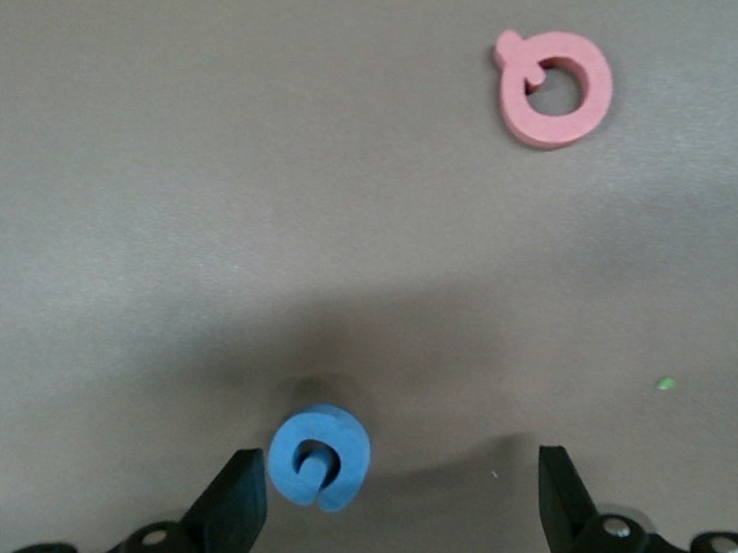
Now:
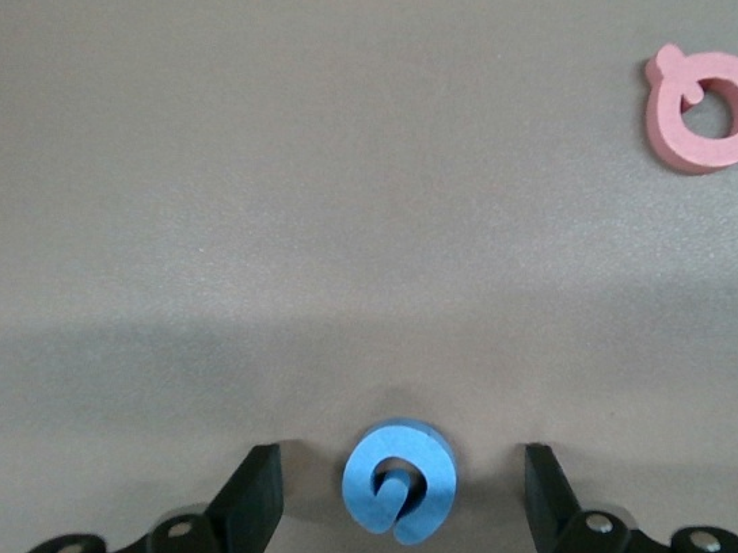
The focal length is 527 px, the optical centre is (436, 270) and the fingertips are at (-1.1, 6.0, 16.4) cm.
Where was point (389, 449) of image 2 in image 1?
[304, 433]
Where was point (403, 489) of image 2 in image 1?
[322, 466]
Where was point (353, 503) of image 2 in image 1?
[279, 482]
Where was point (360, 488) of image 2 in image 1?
[283, 469]
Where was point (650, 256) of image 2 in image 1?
[520, 231]
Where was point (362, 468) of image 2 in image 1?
[283, 451]
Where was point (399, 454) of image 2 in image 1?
[313, 437]
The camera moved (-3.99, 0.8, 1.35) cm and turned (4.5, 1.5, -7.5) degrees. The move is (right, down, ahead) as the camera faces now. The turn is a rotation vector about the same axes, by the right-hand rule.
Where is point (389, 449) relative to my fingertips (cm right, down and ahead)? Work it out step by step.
Same point in image 1: (304, 433)
Lens distortion: small
With the camera's turn undone = (304, 433) rotated by (-4.5, -1.5, 7.5) degrees = (262, 460)
Parallax in x = 262 - 389 = -127 px
Pixels from centre = 262 - 436 = -174 px
Depth = (focal length * move right - pixels from centre * move ahead) / parallax = (527 * (-3.99) - (-174) * 1.35) / (-127) = (-2102.73 - (-234.9)) / (-127) = -1867.83 / (-127) = 14.7 cm
Right of the camera = (x - centre x) * depth / focal length = (389 - 436) * 14.7 / 527 = -1.3 cm
Down from the camera = (y - centre y) * depth / focal length = (449 - 270) * 14.7 / 527 = 5.0 cm
Offset = (right, down, depth) - fingertips = (-1.3, 5.0, 14.7) - (-1.1, 6.0, 16.4) = (-0.2, -1.0, -1.7) cm
Between the fingers? maybe
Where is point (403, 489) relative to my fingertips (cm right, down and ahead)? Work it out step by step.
Same point in image 1: (322, 466)
Lens distortion: small
With the camera's turn undone = (322, 466) rotated by (-4.5, -1.5, 7.5) degrees = (275, 498)
Parallax in x = 275 - 403 = -128 px
Pixels from centre = 275 - 436 = -161 px
Depth = (focal length * move right - pixels from centre * move ahead) / parallax = (527 * (-3.99) - (-161) * 1.35) / (-128) = (-2102.73 - (-217.35)) / (-128) = -1885.38 / (-128) = 14.7 cm
Right of the camera = (x - centre x) * depth / focal length = (403 - 436) * 14.7 / 527 = -0.9 cm
Down from the camera = (y - centre y) * depth / focal length = (489 - 270) * 14.7 / 527 = 6.1 cm
Offset = (right, down, depth) - fingertips = (-0.9, 6.1, 14.7) - (-1.1, 6.0, 16.4) = (0.2, 0.1, -1.7) cm
Between the fingers? yes
